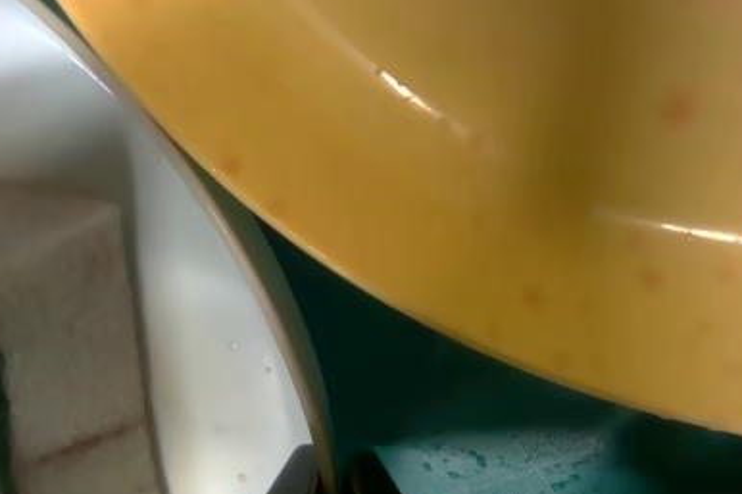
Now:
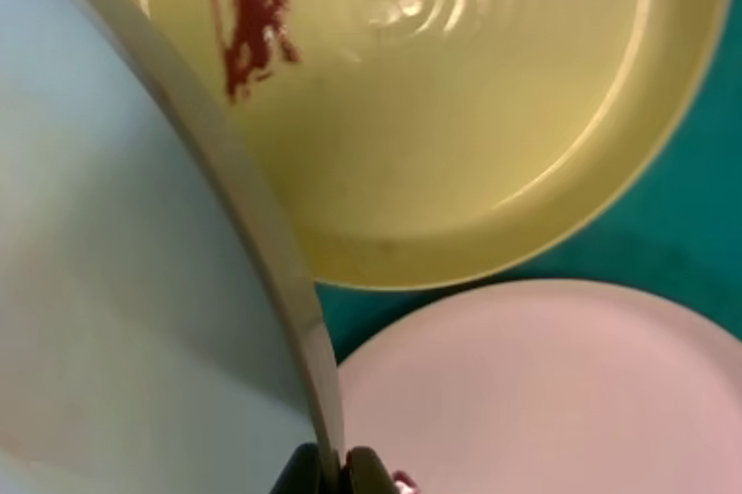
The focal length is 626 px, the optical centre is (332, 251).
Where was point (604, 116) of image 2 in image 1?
out of view
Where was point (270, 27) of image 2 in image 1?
out of view
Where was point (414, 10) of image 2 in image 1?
out of view
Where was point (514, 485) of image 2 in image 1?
out of view
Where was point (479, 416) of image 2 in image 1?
out of view
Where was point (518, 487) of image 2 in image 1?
out of view
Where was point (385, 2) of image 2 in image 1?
out of view
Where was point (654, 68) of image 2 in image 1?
out of view
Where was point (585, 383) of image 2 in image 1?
out of view
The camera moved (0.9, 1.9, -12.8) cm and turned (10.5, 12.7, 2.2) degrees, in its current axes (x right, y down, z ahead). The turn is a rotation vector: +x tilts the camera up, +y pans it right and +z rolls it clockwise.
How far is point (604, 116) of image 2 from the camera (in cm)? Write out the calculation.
Same point in image 1: out of view, so can't triangulate
Depth by eye: about 19.5 cm
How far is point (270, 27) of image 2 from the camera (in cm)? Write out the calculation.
Same point in image 1: out of view, so can't triangulate
Depth by eye: about 20.2 cm
